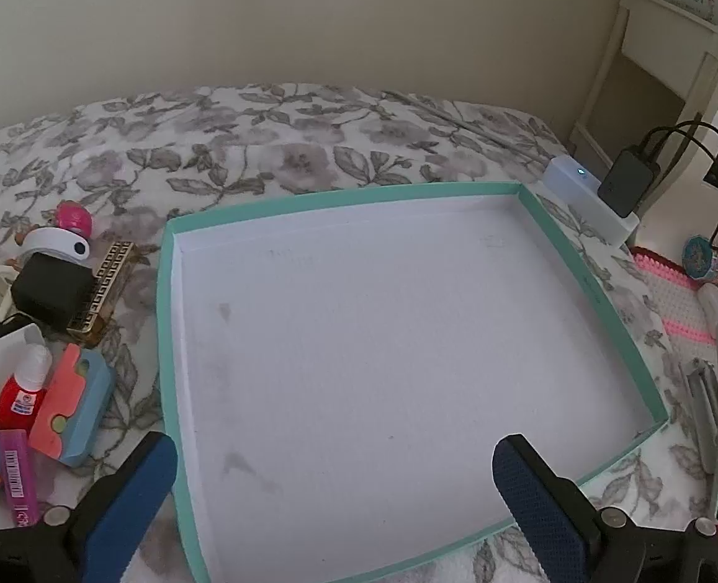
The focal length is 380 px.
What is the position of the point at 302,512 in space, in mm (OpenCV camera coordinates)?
(-26, 108, 163)

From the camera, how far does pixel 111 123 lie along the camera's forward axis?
37.7cm

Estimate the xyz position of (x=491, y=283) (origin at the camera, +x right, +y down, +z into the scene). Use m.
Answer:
(0.097, -0.007, 0.268)

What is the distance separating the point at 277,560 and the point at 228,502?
0.039 meters

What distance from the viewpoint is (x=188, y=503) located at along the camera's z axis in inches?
5.87

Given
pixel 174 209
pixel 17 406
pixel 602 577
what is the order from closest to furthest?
pixel 602 577, pixel 17 406, pixel 174 209

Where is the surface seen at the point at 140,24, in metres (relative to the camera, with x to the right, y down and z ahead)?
(-0.296, -0.391, 0.376)

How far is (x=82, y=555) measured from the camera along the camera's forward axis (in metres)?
0.046

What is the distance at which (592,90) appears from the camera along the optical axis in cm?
47.1

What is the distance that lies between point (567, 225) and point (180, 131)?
0.414 m

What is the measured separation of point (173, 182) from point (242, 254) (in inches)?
4.75

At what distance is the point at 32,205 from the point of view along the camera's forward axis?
277 mm

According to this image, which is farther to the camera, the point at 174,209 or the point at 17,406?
the point at 174,209

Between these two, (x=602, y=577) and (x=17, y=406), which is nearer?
(x=602, y=577)

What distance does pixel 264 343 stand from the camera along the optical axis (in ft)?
0.712

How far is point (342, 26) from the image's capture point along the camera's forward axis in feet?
1.409

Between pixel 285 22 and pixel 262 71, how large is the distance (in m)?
0.080

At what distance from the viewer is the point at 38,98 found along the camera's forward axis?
0.403 metres

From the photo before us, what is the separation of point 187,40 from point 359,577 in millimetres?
608

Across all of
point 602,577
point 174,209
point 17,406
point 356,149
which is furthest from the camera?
point 356,149

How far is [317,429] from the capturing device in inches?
7.49

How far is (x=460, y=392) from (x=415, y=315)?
5.7 cm
